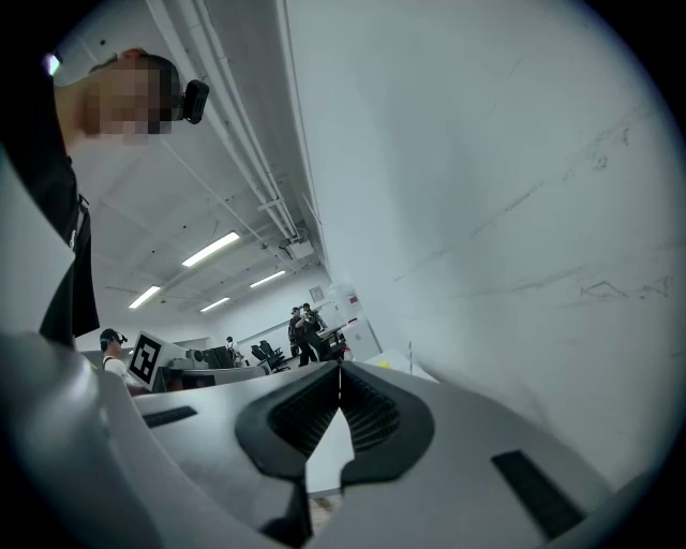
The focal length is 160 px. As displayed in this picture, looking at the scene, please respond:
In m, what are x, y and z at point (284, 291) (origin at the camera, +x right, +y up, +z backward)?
(-1.835, -0.459, -4.944)

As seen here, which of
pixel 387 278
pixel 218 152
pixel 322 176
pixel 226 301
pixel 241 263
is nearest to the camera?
pixel 387 278

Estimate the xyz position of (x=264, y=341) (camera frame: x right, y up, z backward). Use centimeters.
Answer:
(-245.7, -203.6, -459.8)

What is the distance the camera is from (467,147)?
156 mm

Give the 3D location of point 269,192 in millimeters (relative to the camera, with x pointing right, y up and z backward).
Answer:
(-945, 1090, -1856)

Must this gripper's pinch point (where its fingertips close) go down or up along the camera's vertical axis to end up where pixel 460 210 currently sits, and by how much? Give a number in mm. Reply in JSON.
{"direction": "up", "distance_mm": 164}

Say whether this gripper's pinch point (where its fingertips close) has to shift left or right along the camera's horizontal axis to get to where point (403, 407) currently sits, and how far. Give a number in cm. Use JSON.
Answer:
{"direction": "right", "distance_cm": 3.0}

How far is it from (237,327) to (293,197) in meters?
4.369

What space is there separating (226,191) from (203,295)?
3.859m

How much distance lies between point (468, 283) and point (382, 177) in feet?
1.119

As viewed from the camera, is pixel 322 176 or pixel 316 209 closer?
pixel 322 176

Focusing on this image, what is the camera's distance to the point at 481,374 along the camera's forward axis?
0.938 ft

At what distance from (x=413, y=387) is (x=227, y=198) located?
130.52 inches

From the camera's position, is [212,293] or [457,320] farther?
[212,293]

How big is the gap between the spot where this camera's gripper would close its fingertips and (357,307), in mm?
1664

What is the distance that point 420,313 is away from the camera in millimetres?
514

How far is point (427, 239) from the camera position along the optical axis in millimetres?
344

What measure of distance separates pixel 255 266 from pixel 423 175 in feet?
16.936

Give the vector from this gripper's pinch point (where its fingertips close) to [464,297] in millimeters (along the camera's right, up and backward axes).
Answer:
(263, 9, -185)

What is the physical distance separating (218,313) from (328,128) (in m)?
6.154

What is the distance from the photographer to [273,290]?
4921 millimetres

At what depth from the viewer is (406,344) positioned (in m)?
0.768

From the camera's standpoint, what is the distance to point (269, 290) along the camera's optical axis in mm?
4907

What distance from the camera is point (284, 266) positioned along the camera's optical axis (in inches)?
192.94

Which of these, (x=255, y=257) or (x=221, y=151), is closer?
(x=221, y=151)

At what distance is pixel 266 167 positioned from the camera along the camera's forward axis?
1.480 m

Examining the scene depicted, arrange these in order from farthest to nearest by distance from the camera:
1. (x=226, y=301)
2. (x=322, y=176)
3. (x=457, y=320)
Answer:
1. (x=226, y=301)
2. (x=322, y=176)
3. (x=457, y=320)
